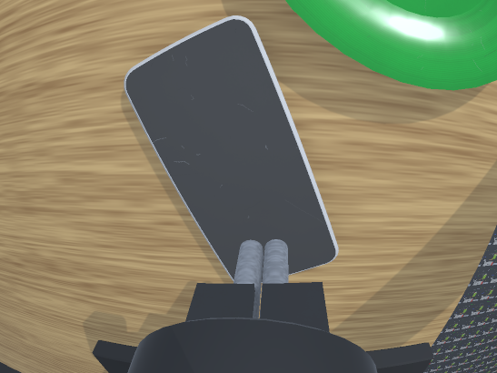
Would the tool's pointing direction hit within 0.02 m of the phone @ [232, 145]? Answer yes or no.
No.
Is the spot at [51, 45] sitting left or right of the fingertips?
Left.
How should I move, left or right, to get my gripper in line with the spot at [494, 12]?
Right.
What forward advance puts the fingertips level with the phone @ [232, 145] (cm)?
3.9 cm.
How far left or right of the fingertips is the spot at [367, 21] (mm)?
45 mm to the right.
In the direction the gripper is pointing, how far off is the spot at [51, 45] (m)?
0.045 m.
